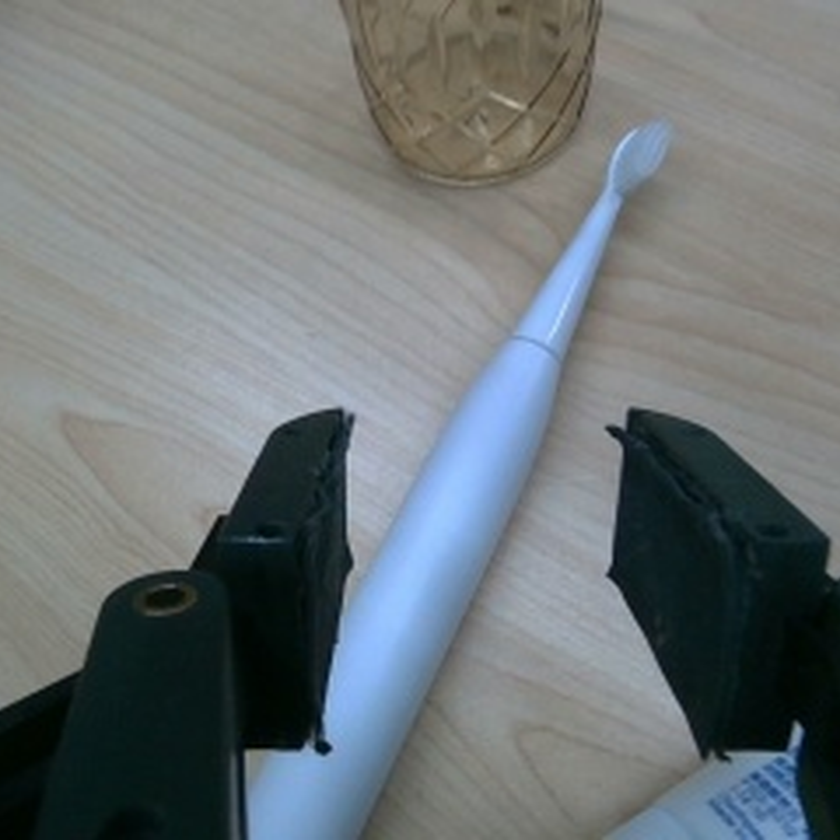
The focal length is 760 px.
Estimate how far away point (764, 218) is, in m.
0.221
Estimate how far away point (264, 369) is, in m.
0.222
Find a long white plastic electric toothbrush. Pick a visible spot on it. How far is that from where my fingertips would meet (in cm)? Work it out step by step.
Where the fingertips would meet: pixel (478, 464), depth ≈ 11.2 cm
Long white plastic electric toothbrush: pixel (467, 509), depth ≈ 17.9 cm
Ahead = object depth - fingertip depth = 17.9 - 11.2 = 6.7 cm
Right of the fingertips ≈ 0.3 cm
Down from the fingertips ≈ 1.5 cm
Total distance = √(ahead² + right² + down²) = √(6.7² + 0.3² + 1.5²) = 6.9 cm
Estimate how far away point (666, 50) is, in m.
0.253
